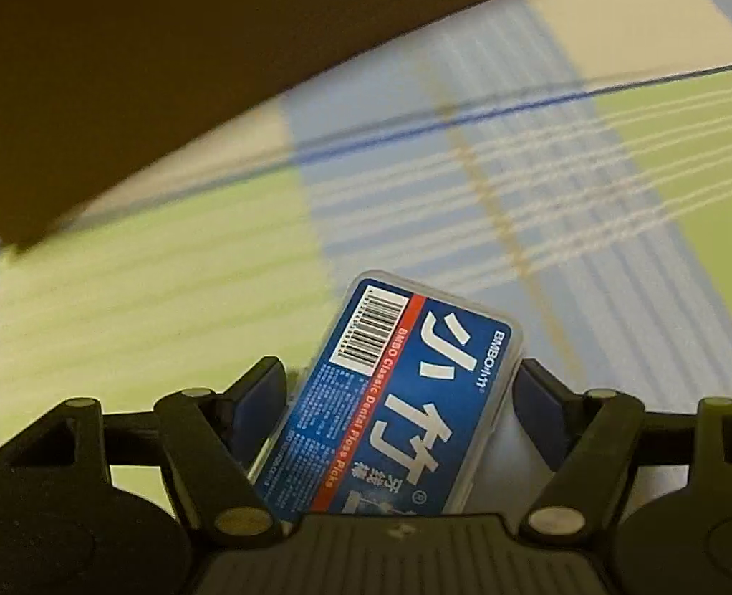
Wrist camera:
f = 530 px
is the blue dental floss pick case @ (409, 401) nearer to camera compared to the point at (19, 271)
(yes/no) yes
Range to the point at (347, 520)? 2.6in
Which is closer to the camera if you compare the point at (461, 349) and the point at (3, 346)? the point at (461, 349)
What's the depth to the point at (118, 89)? 6.7in
the depth at the point at (190, 425)? 3.6in
